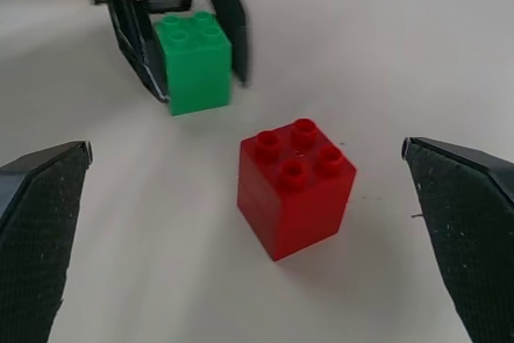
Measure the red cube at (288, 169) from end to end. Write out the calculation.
Real span ≈ 4.9 cm
Opposite edges: (270, 130), (321, 240)
Apparent span = √((321 − 270)² + (240 − 130)²) = 121 px
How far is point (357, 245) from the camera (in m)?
0.183
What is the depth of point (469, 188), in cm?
7.8
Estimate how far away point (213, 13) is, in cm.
27.8
